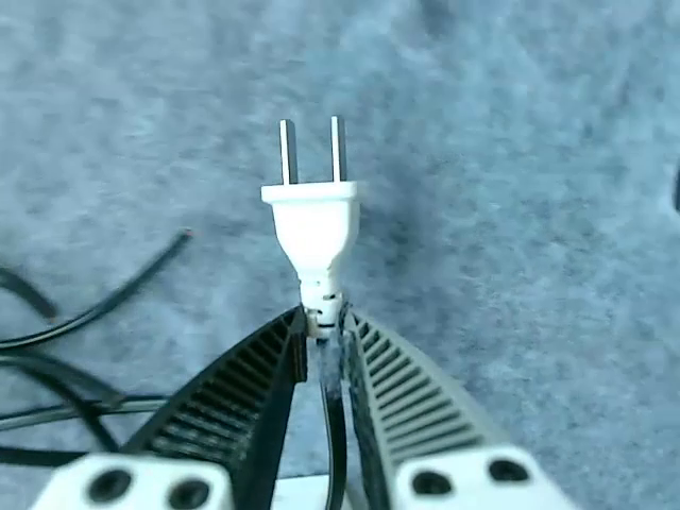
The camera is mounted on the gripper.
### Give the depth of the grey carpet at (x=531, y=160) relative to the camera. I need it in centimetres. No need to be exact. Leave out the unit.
12

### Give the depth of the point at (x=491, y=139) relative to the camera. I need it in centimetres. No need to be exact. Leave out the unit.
12

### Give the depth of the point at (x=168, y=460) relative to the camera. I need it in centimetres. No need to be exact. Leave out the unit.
8

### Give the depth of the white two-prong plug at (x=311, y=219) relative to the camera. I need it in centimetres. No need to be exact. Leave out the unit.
11

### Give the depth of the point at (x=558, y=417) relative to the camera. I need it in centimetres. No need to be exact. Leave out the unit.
14

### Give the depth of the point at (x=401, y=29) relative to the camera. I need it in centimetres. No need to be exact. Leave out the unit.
12

